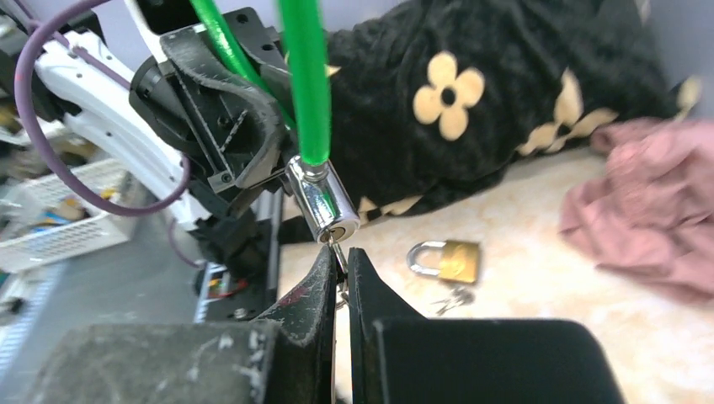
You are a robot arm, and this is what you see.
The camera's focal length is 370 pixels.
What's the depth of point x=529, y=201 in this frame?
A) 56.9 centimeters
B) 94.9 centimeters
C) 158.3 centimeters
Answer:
A) 56.9 centimeters
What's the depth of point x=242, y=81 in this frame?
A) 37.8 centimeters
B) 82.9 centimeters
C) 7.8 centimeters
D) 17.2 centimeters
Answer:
D) 17.2 centimeters
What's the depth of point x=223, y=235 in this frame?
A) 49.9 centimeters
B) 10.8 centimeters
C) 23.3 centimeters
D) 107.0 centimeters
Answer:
A) 49.9 centimeters
